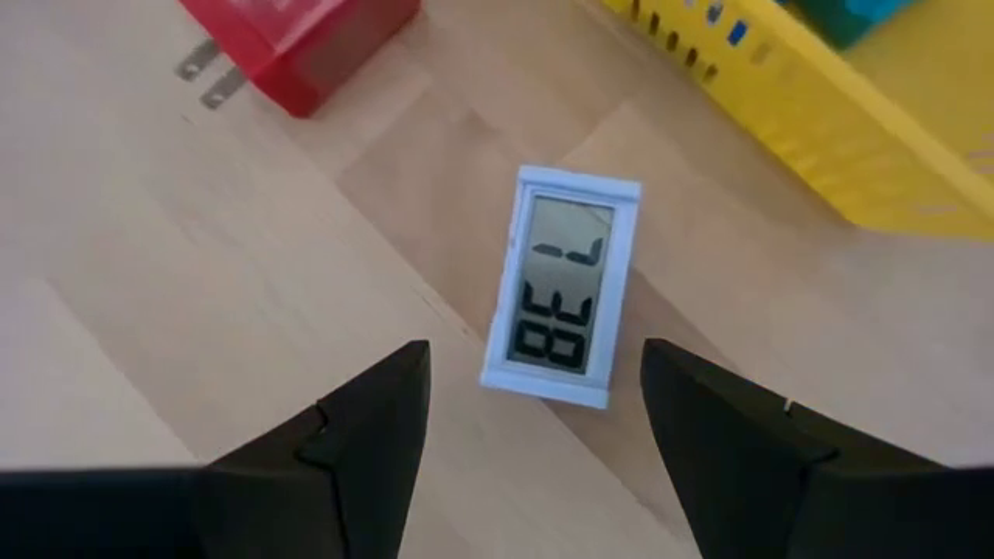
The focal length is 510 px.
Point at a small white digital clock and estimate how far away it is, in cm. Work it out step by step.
Pixel: (570, 235)
Edges: (543, 396), (584, 176)
Apparent span = √((584 − 543)² + (396 − 176)²) = 224 px
True span ≈ 6.1 cm
Distance = focal length × true span / apparent span = 510 × 6.1 / 224 = 13.9 cm
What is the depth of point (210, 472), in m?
0.038
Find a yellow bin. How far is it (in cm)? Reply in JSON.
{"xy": [872, 115], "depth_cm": 9.4}
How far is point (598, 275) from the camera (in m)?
0.138
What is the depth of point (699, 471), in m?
0.082
